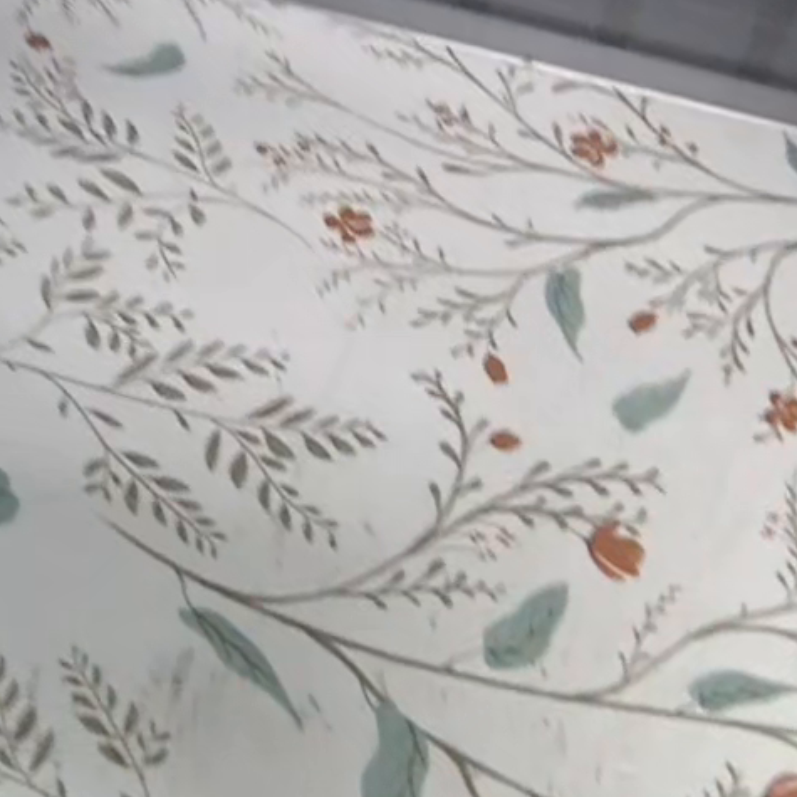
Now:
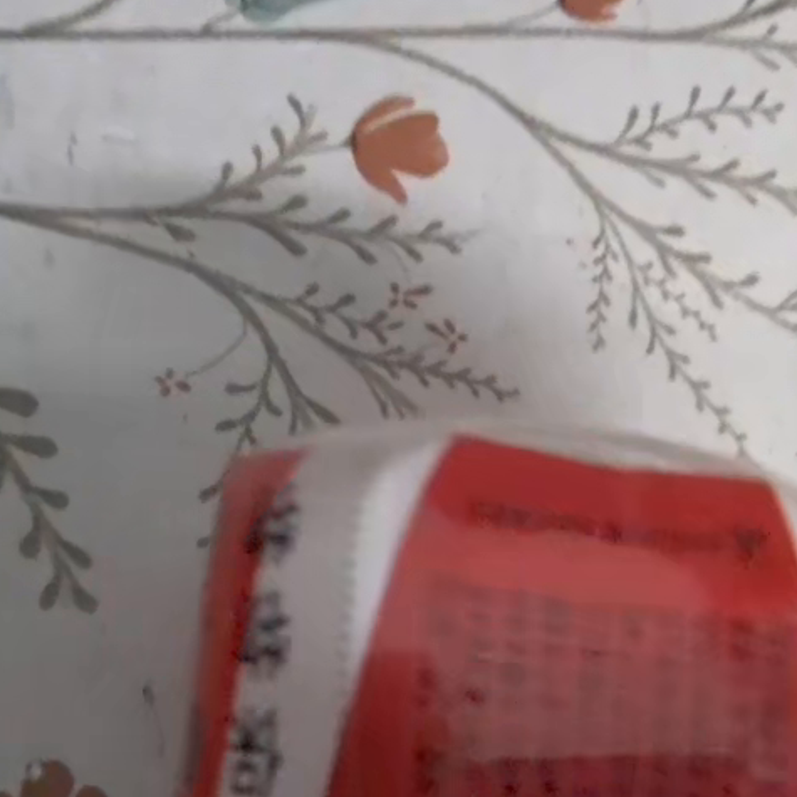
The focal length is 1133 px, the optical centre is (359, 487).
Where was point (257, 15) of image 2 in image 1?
[709, 708]
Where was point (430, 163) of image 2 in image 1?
out of view
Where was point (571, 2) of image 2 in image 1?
out of view
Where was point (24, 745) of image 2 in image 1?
out of view
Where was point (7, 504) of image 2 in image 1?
out of view
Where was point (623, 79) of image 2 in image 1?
out of view
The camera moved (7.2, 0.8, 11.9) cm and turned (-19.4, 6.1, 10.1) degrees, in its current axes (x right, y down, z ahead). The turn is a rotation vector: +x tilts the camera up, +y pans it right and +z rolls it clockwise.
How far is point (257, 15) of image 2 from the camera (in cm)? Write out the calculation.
Same point in image 1: (709, 708)
Lens distortion: small, but non-square pixels can throw off triangulation
Depth ≈ 17.3 cm
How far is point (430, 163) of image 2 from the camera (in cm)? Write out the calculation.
Same point in image 1: out of view, so can't triangulate
Depth ≈ 17.2 cm
